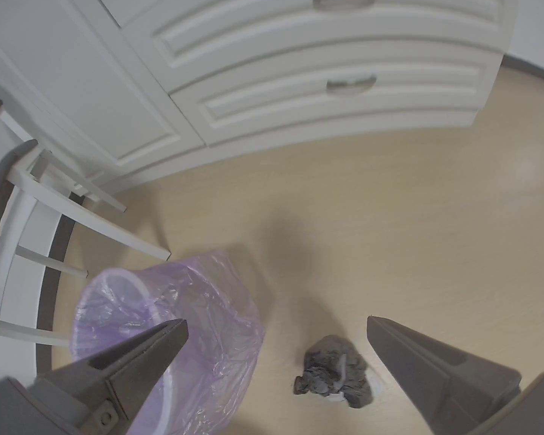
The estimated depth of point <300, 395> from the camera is 26.7 cm.
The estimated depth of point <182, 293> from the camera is 19.3 cm.
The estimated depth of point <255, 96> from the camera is 40.1 cm.
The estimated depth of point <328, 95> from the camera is 39.1 cm.
